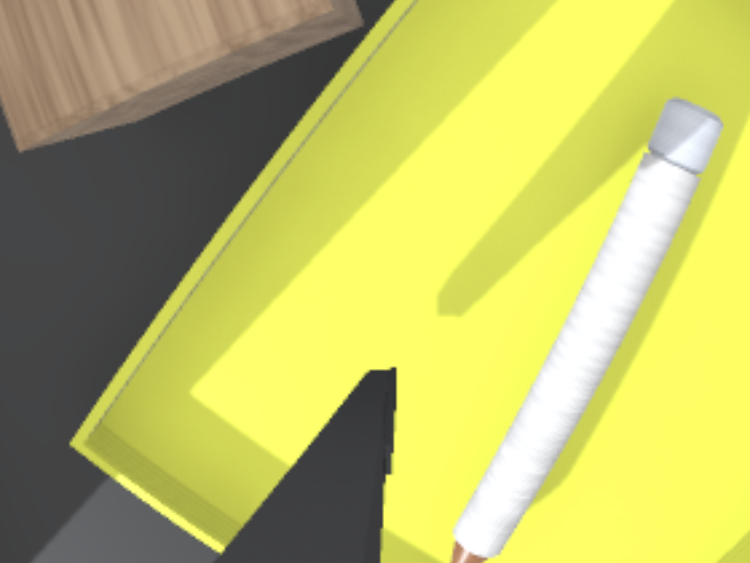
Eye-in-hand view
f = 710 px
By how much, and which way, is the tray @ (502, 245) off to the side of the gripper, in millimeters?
Left by 17 mm
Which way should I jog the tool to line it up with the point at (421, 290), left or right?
Left
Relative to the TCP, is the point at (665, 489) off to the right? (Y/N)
Y
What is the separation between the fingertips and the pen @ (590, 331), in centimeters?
1 cm
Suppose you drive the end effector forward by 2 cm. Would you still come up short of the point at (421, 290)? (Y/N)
N
